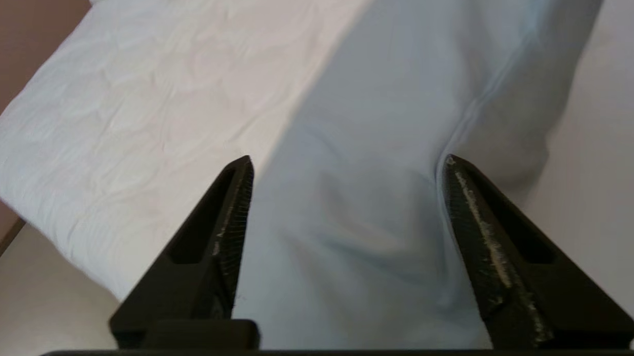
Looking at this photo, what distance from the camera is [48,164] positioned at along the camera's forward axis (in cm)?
92.1

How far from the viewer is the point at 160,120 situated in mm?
789

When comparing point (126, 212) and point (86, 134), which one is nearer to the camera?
point (126, 212)

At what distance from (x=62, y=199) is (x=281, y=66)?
0.615 meters

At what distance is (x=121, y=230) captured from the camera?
2.121 ft

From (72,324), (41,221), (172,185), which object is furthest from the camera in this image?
(72,324)

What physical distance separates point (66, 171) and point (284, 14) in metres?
0.684

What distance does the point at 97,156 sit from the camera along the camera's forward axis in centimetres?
82.5

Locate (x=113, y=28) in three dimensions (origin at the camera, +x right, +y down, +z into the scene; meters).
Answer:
(-0.770, -0.564, 1.249)

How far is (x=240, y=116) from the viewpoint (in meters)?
0.667

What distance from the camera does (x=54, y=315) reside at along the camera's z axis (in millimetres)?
1450

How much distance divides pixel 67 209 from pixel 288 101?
58.4 centimetres

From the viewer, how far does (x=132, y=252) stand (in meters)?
0.603

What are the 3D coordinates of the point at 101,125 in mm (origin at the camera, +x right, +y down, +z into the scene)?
(-588, -143, 906)

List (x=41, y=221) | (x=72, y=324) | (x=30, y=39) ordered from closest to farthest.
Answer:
1. (x=41, y=221)
2. (x=72, y=324)
3. (x=30, y=39)

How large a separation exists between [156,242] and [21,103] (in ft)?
3.754

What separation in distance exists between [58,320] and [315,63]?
5.254 feet

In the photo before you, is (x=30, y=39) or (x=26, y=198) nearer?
(x=26, y=198)

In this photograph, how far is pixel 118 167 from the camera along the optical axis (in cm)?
76.0

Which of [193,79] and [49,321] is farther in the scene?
[49,321]

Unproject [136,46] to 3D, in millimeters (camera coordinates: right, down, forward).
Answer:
(-592, -430, 1083)

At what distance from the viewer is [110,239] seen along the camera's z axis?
0.650 m

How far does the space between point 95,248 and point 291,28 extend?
0.624 m
